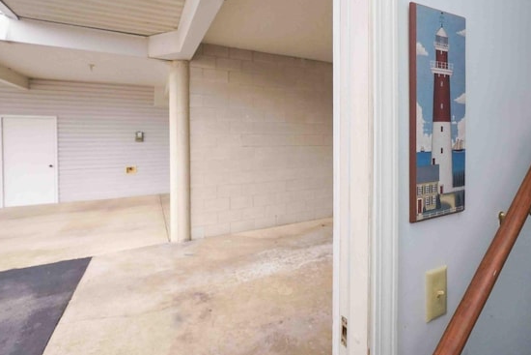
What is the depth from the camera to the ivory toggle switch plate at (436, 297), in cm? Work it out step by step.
Opposite edges: (435, 268), (435, 319)
Real span across the view ~ 14.3 cm
Apparent span = 319 - 268 = 51 px
Focal length ~ 290 px
Depth = focal length * real span / apparent span = 290 * 14.3 / 51 = 81.3 cm
